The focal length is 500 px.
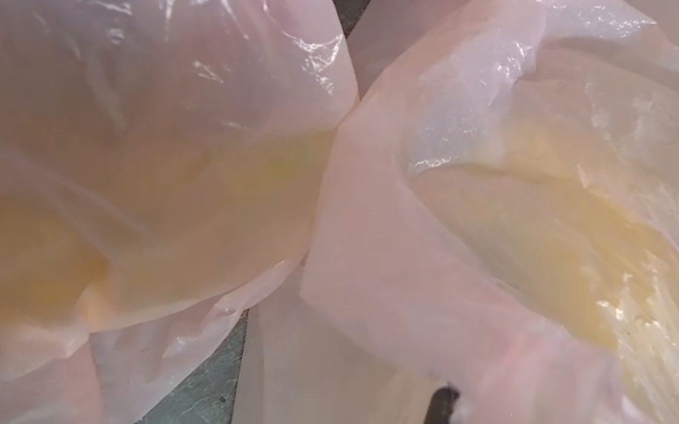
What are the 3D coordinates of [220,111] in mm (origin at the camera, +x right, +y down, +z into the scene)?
(-27, -23, 129)

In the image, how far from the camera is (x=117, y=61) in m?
0.113

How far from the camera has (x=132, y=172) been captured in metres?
0.133

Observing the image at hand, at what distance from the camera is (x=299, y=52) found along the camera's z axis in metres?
0.122

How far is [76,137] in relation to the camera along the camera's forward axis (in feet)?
0.403

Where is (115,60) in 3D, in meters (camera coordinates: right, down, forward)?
(-0.043, -0.030, 0.112)

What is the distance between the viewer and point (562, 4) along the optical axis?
0.129 metres

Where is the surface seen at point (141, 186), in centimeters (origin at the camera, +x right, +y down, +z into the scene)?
(-4.5, -0.7, 13.7)

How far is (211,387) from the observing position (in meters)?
0.249

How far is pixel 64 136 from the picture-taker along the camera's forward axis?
0.122m

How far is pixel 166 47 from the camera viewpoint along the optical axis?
113 millimetres

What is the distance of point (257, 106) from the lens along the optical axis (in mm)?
130
